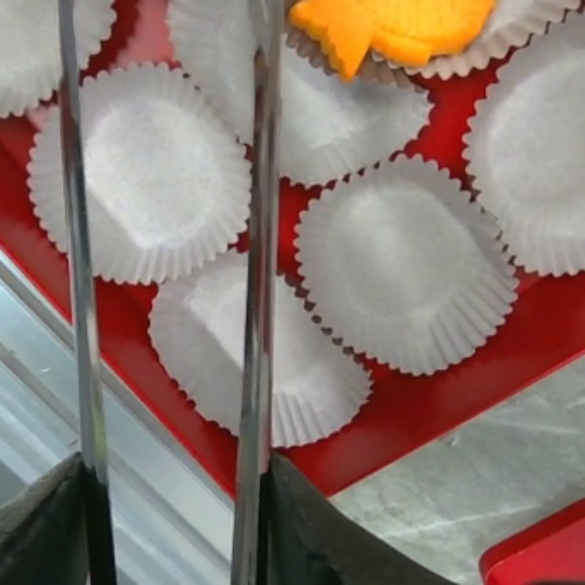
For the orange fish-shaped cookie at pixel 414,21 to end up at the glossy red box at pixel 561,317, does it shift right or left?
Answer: right
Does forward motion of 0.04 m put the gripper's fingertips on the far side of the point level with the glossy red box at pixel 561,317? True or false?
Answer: false
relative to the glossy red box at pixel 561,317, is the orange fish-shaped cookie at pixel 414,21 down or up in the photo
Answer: up
